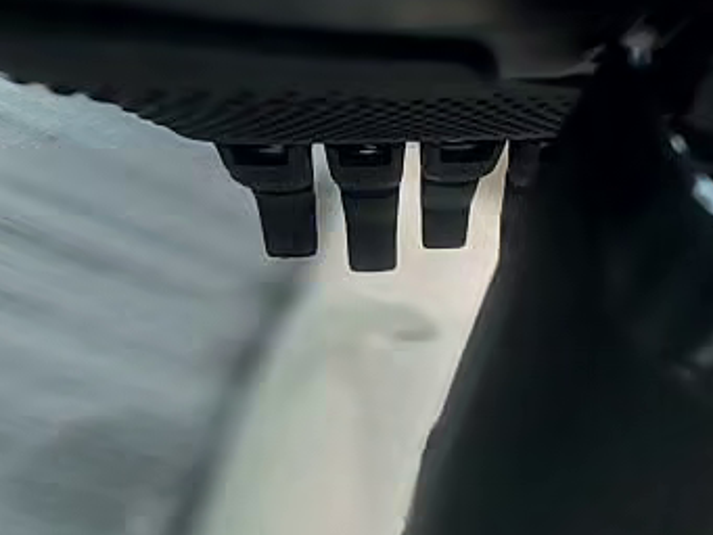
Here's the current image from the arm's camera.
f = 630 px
the surface at (475, 437) observed depth - 8.4 cm
measured depth of the surface at (699, 84) - 5.9 cm
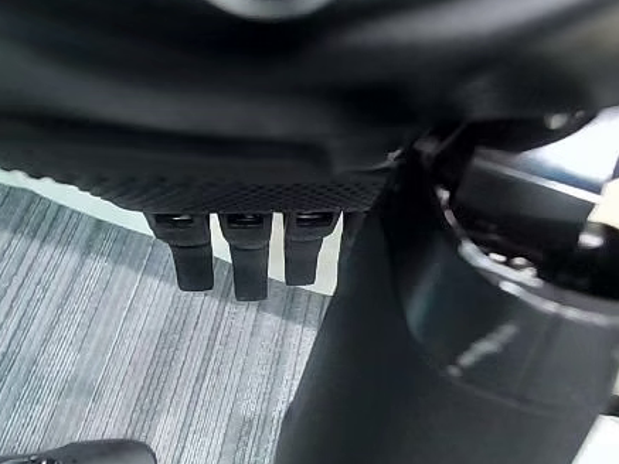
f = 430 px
the surface at (201, 160) observed depth - 6.5 cm
measured depth of the surface at (177, 244) - 13.2 cm
